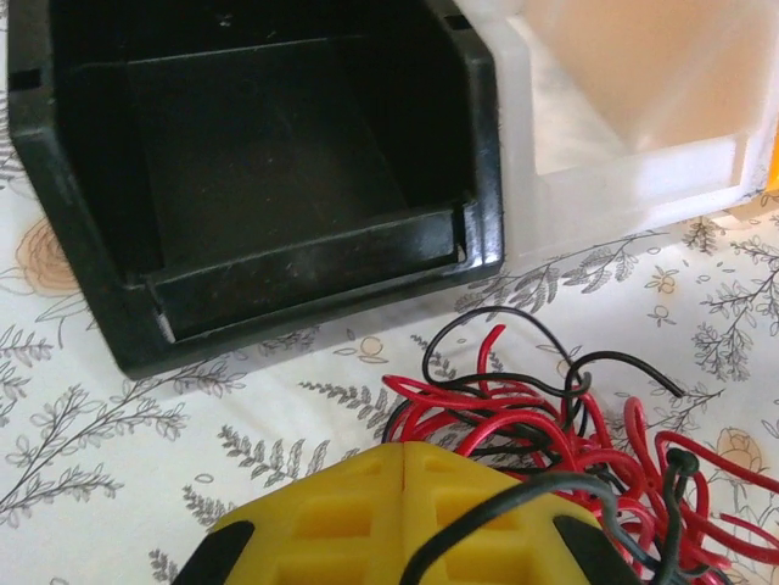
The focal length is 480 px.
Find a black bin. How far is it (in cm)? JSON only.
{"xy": [281, 183], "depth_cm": 19.8}
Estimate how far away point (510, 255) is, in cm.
16.1
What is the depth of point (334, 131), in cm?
21.5
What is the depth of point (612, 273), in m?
0.199
